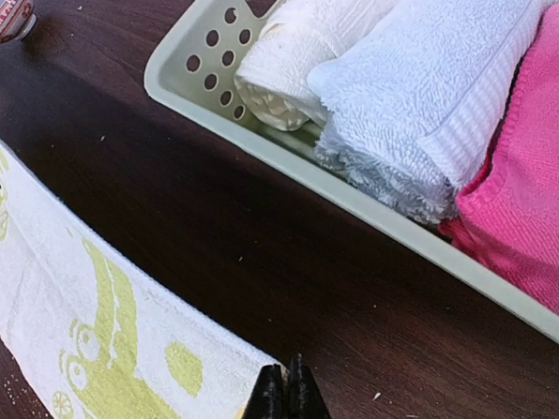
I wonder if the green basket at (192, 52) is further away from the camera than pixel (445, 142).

yes

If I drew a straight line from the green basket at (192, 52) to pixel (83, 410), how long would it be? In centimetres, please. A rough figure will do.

~27 cm

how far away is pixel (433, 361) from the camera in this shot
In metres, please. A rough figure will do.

~0.14 m

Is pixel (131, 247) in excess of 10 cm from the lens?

yes

